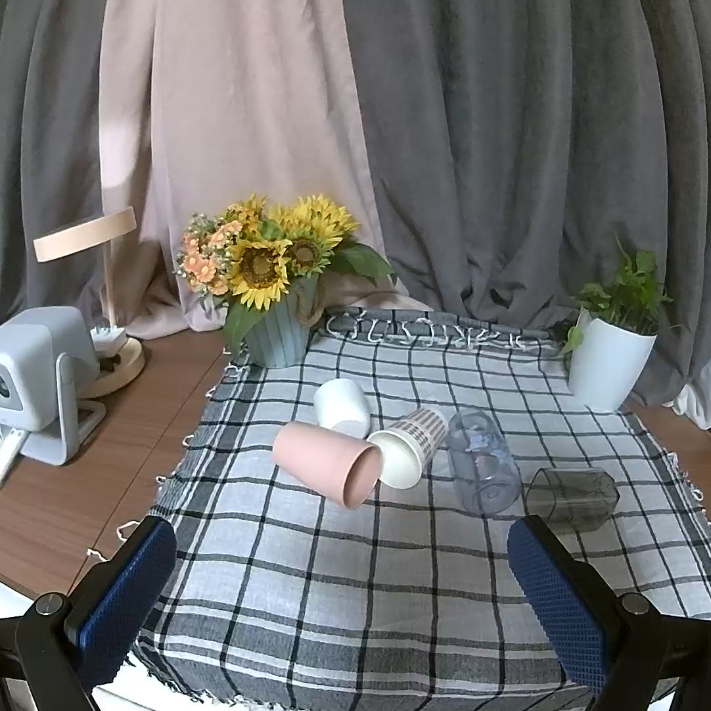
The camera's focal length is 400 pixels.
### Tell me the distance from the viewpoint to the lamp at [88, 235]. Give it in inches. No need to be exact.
Roughly 18 in from the viewpoint.

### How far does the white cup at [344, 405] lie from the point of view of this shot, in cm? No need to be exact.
Somewhere near 48 cm.

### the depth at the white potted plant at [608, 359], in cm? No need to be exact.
Maybe 51 cm.

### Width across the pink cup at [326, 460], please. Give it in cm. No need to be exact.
7 cm wide.

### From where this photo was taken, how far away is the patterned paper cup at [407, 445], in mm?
Roughly 411 mm from the viewpoint.

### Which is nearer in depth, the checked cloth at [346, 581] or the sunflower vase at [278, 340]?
It's the checked cloth.

